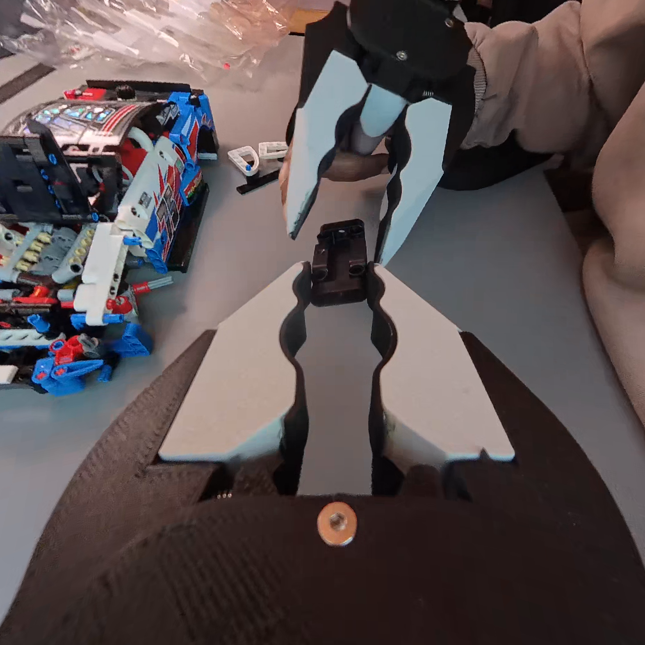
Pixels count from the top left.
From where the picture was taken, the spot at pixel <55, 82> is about 39.3 centimetres away.
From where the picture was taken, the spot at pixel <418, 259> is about 24.5 centimetres away.
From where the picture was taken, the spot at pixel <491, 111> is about 25.4 centimetres away.
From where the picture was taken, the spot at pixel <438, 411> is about 7.2 centimetres away.
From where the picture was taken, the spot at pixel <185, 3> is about 40.7 centimetres away.
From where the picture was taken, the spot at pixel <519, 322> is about 21.5 centimetres away.
